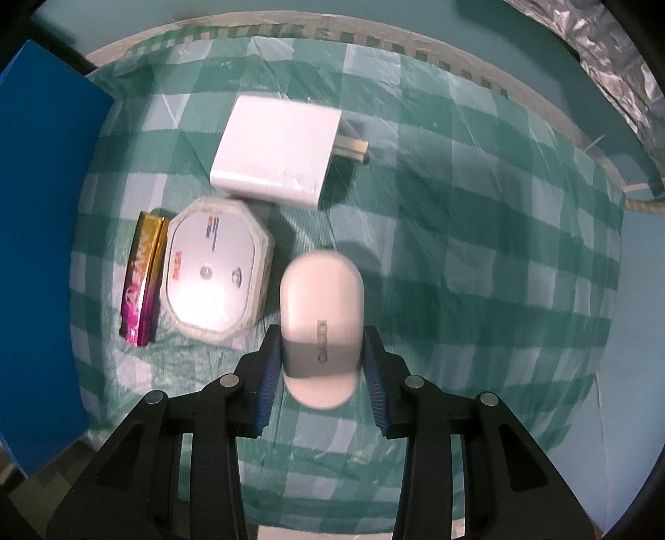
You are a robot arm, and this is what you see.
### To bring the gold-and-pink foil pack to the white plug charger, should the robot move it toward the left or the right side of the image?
Right

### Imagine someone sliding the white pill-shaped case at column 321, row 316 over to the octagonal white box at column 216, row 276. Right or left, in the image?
Left

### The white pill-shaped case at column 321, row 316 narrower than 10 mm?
No

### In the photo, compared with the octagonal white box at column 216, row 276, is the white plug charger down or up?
Up

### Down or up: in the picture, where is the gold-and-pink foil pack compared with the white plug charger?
Down

